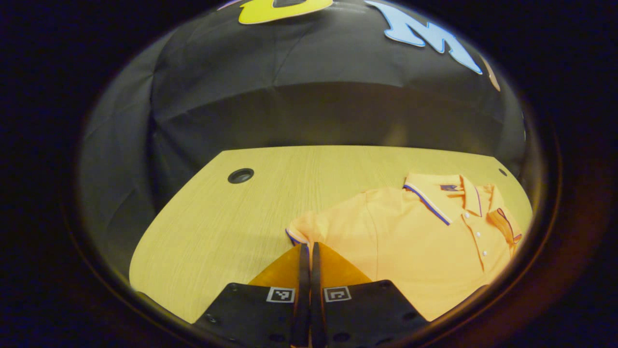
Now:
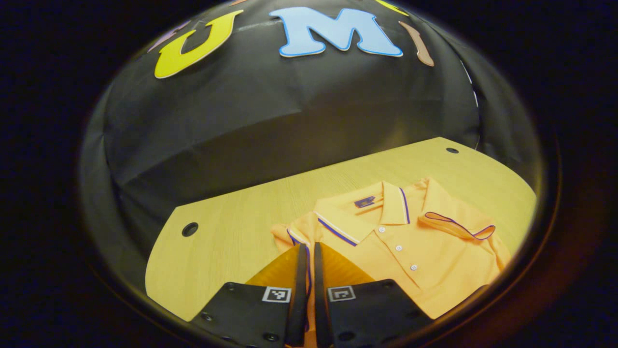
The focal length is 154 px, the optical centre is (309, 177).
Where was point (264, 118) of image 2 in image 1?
[363, 81]
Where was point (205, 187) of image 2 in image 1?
[269, 135]
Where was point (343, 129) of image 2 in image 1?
[428, 118]
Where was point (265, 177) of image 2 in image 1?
[343, 141]
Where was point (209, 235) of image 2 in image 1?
[266, 186]
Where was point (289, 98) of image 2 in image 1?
[391, 72]
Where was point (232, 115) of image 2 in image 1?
[329, 68]
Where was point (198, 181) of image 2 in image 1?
[263, 126]
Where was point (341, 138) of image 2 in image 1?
[424, 125]
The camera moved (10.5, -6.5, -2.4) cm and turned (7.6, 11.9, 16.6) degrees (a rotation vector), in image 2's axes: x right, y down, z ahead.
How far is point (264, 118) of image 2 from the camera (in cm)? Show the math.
Same point in image 1: (363, 81)
Lens distortion: too large to triangulate
Estimated depth ~ 35.3 cm
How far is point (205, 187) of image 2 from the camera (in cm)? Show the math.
Same point in image 1: (269, 135)
Lens distortion: too large to triangulate
Estimated depth ~ 40.2 cm
